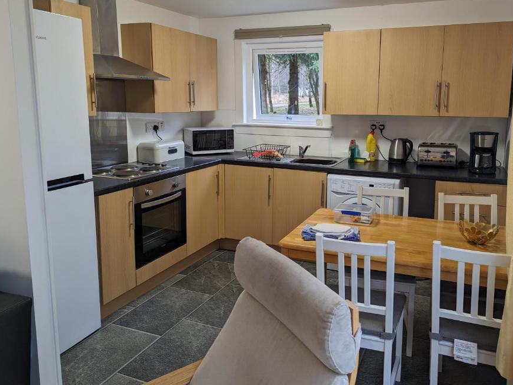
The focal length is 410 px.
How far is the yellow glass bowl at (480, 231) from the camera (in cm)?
213.8
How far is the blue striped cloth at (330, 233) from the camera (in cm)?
219.5
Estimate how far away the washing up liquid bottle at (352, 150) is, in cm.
401.6
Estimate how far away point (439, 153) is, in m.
3.598
